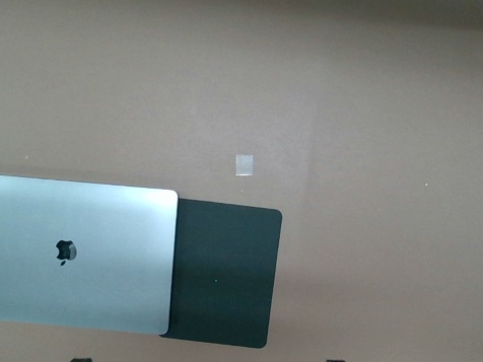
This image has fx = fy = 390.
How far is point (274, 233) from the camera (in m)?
0.57
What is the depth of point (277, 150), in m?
0.56
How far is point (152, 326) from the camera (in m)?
0.57
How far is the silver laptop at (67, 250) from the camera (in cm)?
56.5
